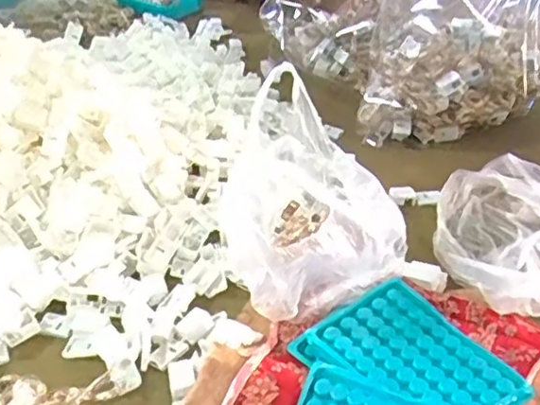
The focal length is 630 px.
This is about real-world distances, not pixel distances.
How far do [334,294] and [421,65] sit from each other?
31.5 cm

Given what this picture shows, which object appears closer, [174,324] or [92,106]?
[174,324]

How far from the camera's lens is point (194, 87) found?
757 mm

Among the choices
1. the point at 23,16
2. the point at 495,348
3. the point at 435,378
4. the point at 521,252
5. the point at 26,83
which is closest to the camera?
the point at 435,378

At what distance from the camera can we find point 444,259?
532mm

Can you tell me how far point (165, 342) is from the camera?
1.540ft

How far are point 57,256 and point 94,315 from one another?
0.240ft

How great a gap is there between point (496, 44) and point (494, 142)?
0.113 metres

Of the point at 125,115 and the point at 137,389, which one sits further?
the point at 125,115

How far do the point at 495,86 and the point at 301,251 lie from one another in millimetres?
407

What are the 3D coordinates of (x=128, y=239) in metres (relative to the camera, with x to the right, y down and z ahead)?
(-0.121, 0.032, 0.547)

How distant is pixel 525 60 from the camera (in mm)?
721

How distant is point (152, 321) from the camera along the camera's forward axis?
0.479 meters

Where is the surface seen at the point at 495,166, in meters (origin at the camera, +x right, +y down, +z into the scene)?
(0.223, -0.036, 0.616)

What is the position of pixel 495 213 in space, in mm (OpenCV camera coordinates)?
(216, 10, 597)

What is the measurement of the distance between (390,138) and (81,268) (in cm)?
38.0

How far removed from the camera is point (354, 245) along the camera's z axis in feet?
1.404

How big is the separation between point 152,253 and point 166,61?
1.115ft

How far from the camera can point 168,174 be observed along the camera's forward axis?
608mm

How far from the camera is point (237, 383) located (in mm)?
407

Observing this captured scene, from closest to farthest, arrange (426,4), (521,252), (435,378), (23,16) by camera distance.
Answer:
(435,378) < (521,252) < (426,4) < (23,16)

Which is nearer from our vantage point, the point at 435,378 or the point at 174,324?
the point at 435,378

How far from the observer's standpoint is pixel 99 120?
0.629m
